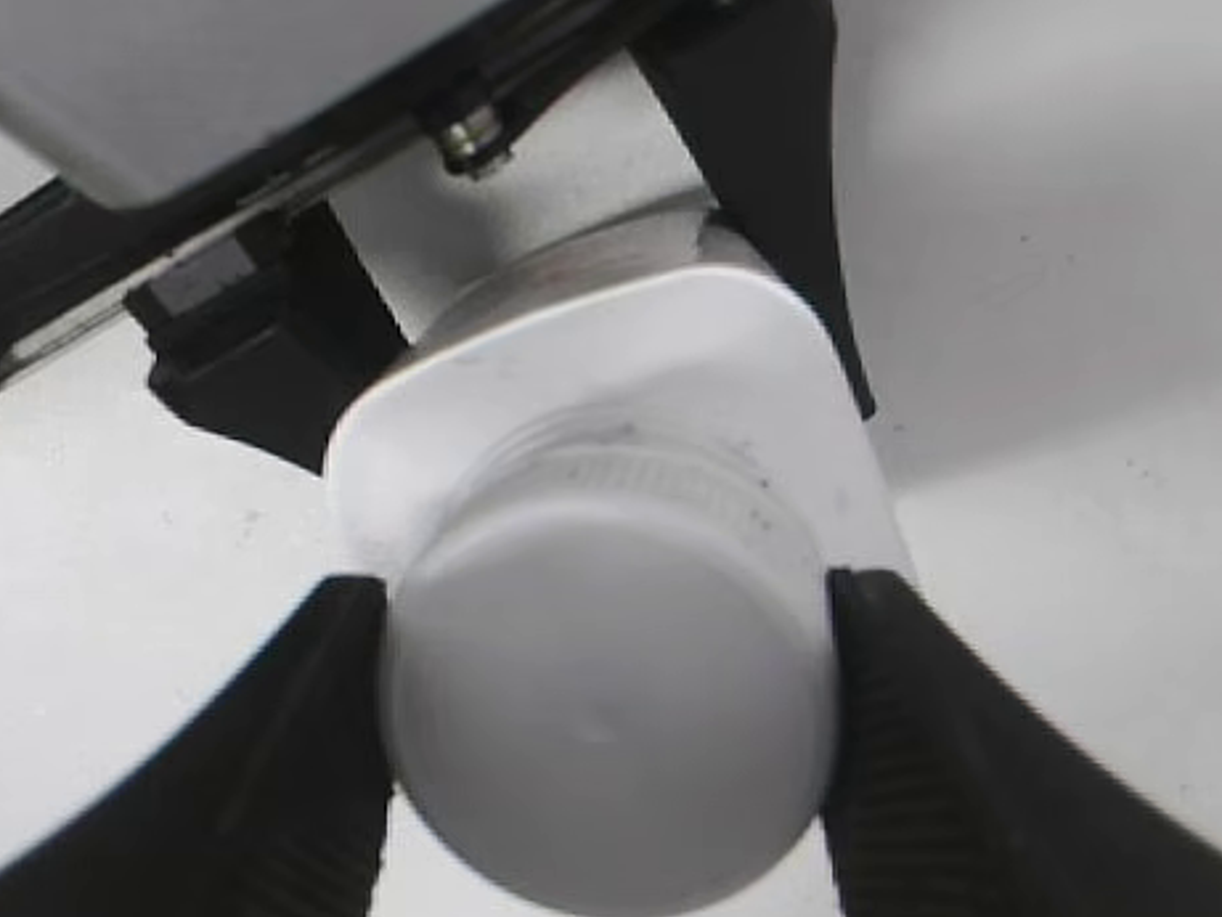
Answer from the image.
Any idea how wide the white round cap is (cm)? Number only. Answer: 3.6
